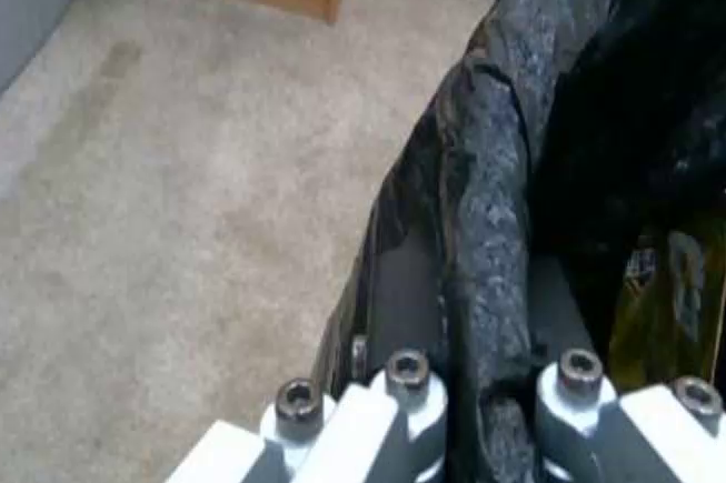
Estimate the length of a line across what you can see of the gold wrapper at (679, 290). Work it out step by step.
True size ≈ 3.9 cm
Opposite edges: (622, 282), (725, 297)
Apparent size = sqrt((725 - 622)^2 + (297 - 282)^2) = 104 px
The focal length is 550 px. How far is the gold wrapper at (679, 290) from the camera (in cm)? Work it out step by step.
Depth = focal length * true size / apparent size = 550 * 3.9 / 104 = 20.6 cm
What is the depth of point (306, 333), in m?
0.575
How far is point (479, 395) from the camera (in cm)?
8.9
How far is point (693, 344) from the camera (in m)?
0.210
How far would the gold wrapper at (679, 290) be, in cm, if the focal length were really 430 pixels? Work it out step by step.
Depth = focal length * true size / apparent size = 430 * 3.9 / 104 = 16.1 cm
